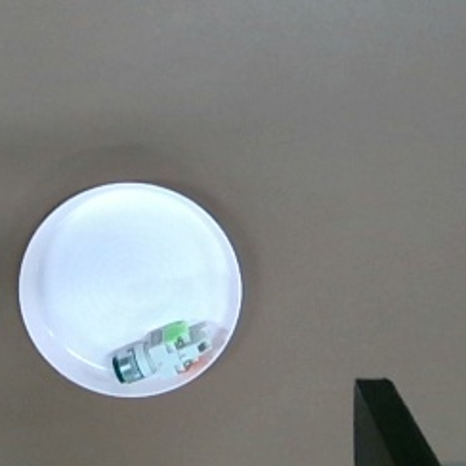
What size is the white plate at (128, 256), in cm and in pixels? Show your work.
Real span ≈ 18.2 cm
Edges: (20, 290), (241, 290)
Span in pixels = 241 − 20 = 221 px
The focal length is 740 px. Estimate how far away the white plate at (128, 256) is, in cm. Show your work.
Distance from the camera = focal length × real span / span in pixels = 740 × 18.2 / 221 = 60.9 cm
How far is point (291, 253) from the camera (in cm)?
62.2
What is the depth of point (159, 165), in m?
0.613
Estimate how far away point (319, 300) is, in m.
0.627
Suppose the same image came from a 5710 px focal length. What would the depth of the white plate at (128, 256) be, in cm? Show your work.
Distance from the camera = focal length × real span / span in pixels = 5710 × 18.2 / 221 = 470.2 cm
